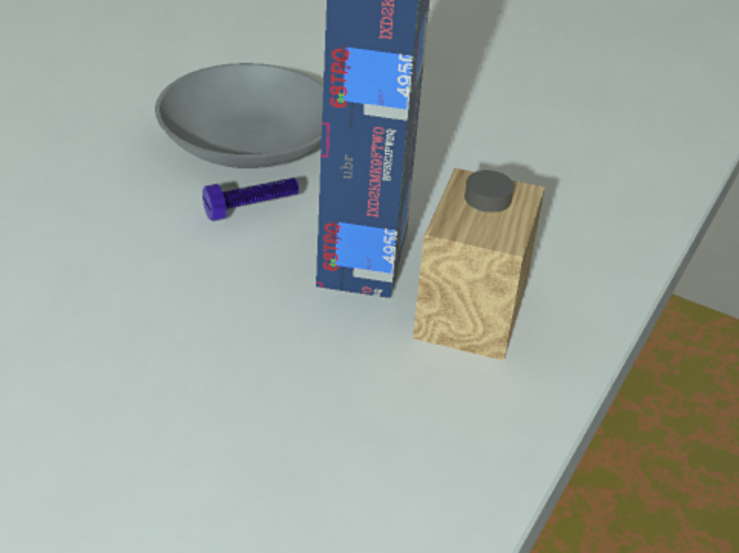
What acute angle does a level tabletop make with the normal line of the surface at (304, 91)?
36°
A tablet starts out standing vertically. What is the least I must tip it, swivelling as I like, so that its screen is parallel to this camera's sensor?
40°
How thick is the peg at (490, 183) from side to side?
26mm
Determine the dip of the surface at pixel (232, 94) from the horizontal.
40°
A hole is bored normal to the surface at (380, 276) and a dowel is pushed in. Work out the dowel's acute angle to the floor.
0°
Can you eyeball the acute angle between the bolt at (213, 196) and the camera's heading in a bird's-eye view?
63°
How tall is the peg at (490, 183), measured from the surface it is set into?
10mm
